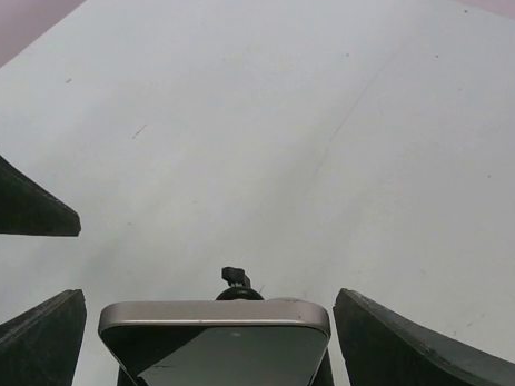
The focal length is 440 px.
1. Do you know how far the fingertips are from the silver phone @ (229, 372)? Tell me briefly.
0.028 m from the fingertips.
